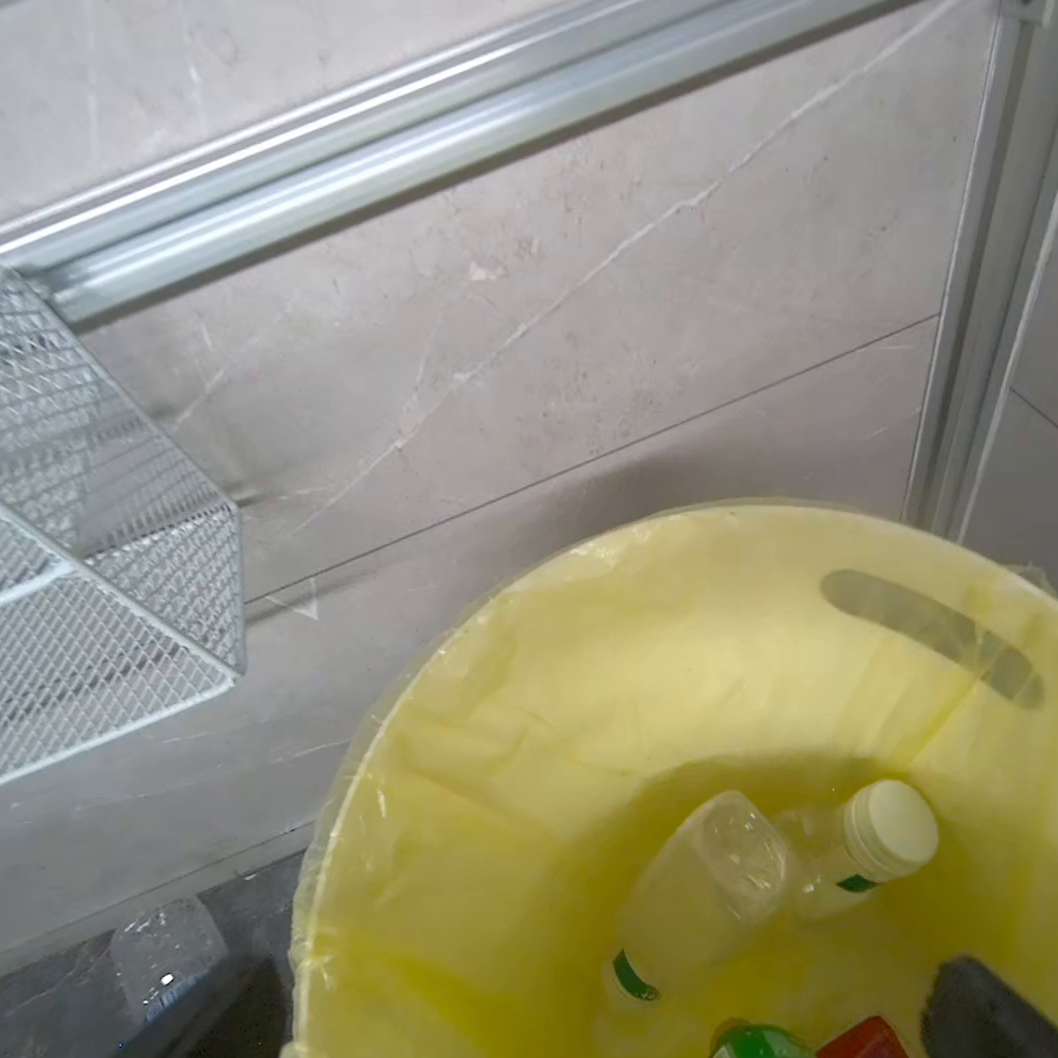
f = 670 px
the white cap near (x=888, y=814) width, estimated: 4.4 centimetres
